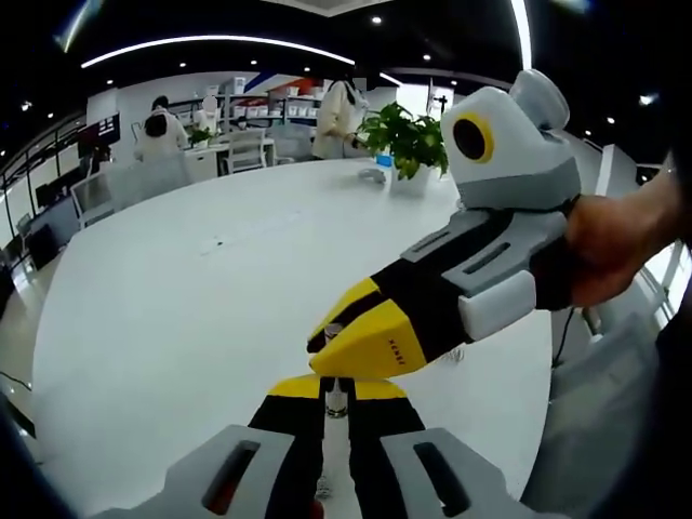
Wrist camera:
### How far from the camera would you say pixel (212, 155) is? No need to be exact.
About 213 centimetres

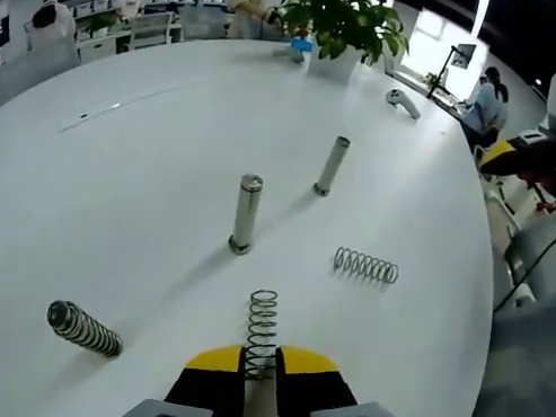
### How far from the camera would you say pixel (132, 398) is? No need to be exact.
About 8 centimetres

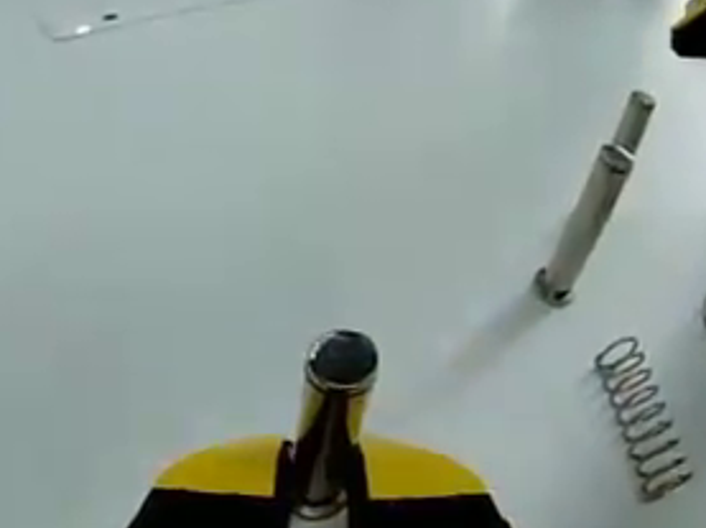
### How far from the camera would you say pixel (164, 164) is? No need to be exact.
About 21 centimetres

